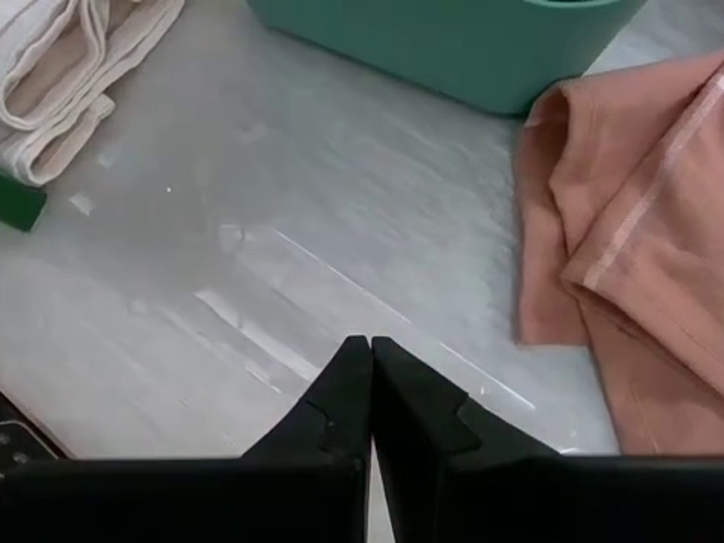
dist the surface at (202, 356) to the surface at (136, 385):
4.8 centimetres
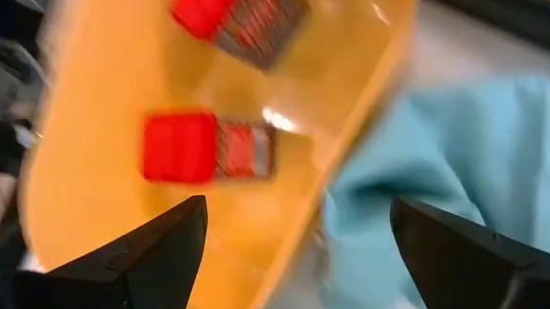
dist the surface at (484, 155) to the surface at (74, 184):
26.8 centimetres
